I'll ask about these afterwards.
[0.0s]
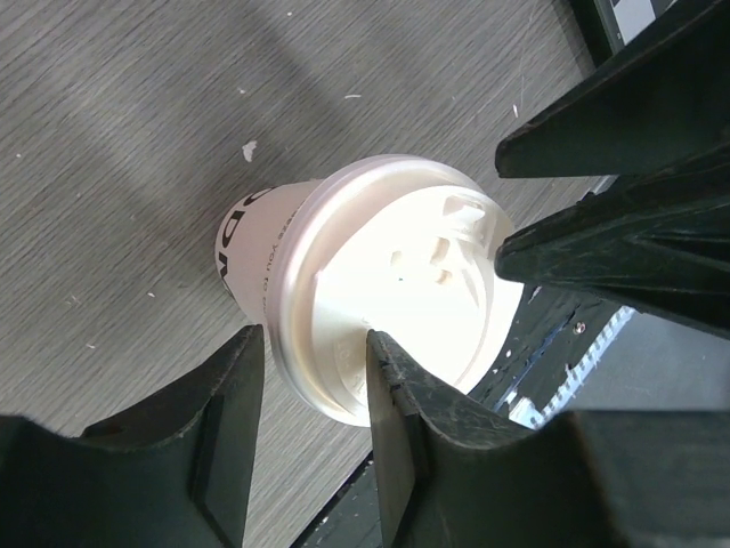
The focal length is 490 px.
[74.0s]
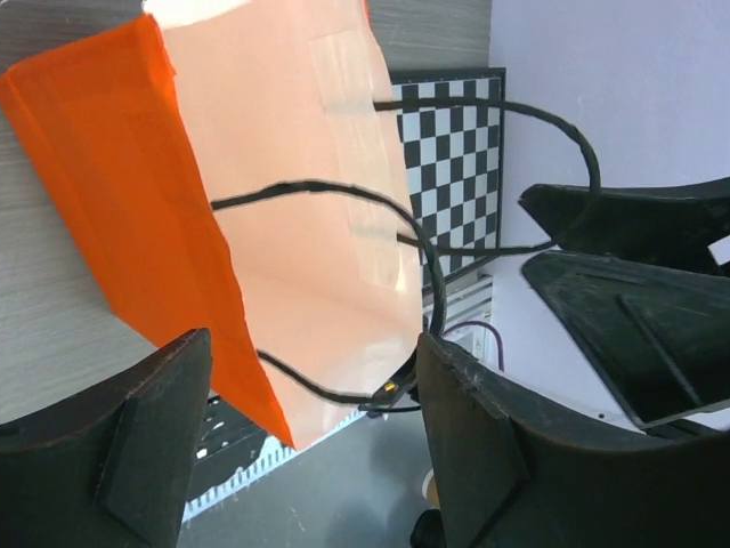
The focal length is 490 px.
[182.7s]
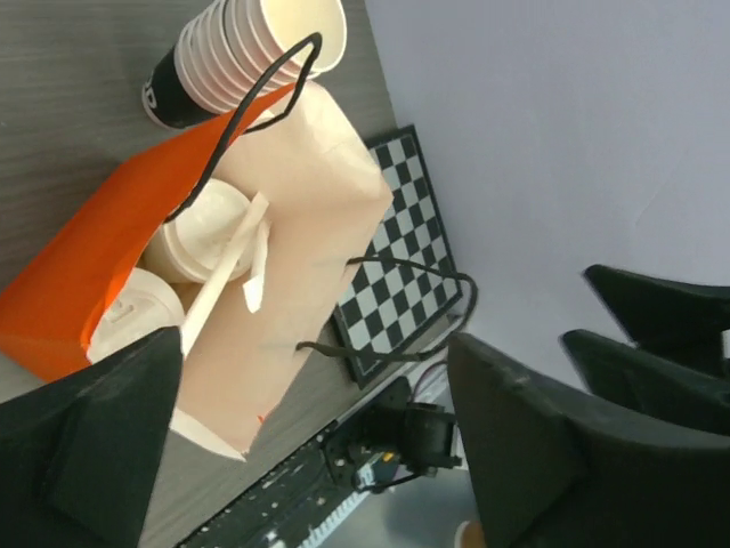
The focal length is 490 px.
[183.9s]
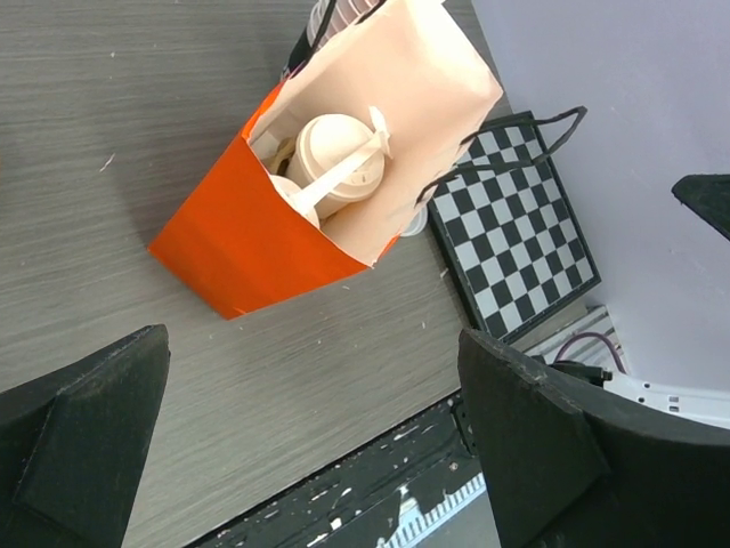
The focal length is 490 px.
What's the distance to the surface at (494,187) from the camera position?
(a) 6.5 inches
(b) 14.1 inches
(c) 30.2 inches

c

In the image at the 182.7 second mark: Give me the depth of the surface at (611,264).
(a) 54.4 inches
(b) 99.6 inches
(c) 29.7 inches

c

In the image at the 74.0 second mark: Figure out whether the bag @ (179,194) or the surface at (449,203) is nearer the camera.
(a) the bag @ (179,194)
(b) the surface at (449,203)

a

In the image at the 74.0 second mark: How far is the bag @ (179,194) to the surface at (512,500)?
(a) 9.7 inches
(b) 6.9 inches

b

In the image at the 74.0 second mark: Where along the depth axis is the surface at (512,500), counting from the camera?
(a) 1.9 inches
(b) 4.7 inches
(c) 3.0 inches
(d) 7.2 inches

c

